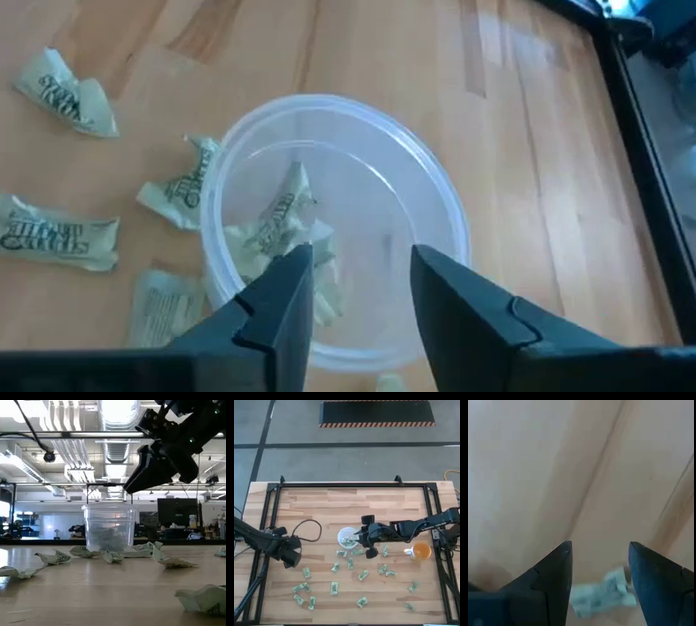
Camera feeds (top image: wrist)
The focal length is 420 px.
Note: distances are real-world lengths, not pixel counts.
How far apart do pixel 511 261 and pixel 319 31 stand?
220 millimetres

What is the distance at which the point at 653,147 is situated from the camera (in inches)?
16.93

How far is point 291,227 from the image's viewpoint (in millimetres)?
190

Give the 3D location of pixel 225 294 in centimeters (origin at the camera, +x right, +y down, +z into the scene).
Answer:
(-3.7, 3.0, 12.5)

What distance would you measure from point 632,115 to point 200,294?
1.542 ft

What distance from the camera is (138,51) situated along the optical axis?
0.785ft

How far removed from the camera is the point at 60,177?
19.1 cm

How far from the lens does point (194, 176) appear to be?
0.215 m

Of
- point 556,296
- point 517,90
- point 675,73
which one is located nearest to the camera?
point 556,296

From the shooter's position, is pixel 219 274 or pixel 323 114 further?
pixel 323 114

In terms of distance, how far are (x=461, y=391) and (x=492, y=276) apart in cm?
22.3

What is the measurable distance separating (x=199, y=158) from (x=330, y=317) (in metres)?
0.108

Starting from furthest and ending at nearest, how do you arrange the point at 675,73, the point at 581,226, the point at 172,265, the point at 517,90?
the point at 675,73 → the point at 517,90 → the point at 581,226 → the point at 172,265

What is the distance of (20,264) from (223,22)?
0.620 feet

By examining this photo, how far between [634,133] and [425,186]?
37.3 cm

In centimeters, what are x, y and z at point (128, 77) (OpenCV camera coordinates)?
(-12.3, -6.7, 22.9)

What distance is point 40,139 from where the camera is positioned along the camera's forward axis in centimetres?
19.5

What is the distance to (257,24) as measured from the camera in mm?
290

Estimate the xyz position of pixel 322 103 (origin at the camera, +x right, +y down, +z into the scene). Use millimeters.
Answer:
(-11, -38, 171)

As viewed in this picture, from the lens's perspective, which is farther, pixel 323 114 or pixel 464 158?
pixel 464 158

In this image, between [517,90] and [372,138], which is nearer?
[372,138]

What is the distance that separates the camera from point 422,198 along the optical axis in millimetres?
187

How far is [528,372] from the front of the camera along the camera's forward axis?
5.5 cm
